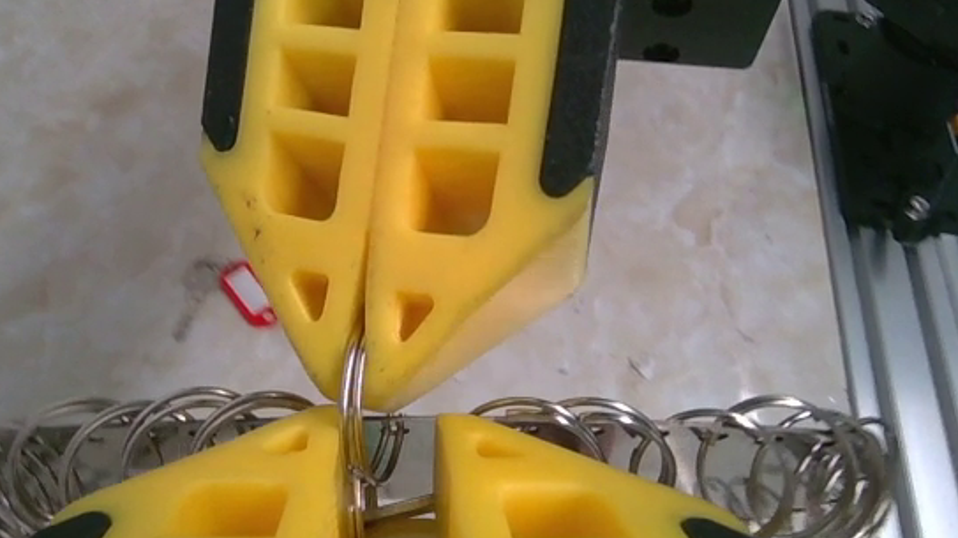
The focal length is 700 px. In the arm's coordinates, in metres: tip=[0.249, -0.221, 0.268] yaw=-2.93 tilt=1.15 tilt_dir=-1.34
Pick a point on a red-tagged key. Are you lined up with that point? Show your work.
Red-tagged key: at (244, 293)
Where the gripper would land if it went straight down: (398, 446)
Gap right in the picture ≈ -0.098 m
Gap up in the picture ≈ 0.178 m
Picture right, in the arm's axes = (cos(yaw), sin(yaw)) = (cos(-2.93), sin(-2.93)) = (-0.978, -0.210)
Picture up, in the arm's axes = (-sin(yaw), cos(yaw)) = (0.210, -0.978)
Move = gap right * picture right + gap up * picture up = -0.098 * (-0.978, -0.210) + 0.178 * (0.210, -0.978) = (0.133, -0.154) m
Target = tip + move = (0.249, -0.221) + (0.133, -0.154) = (0.382, -0.375) m
Distance to move = sqrt(0.133^2 + (-0.154)^2) = 0.203 m
Lined up (within 0.02 m)? 0.203 >= 0.02, so no
